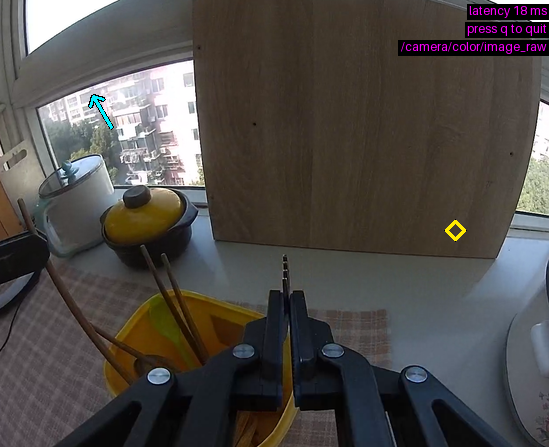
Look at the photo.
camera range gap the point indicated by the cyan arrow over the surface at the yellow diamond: 4.0 in
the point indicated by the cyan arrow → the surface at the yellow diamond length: 32.0 in
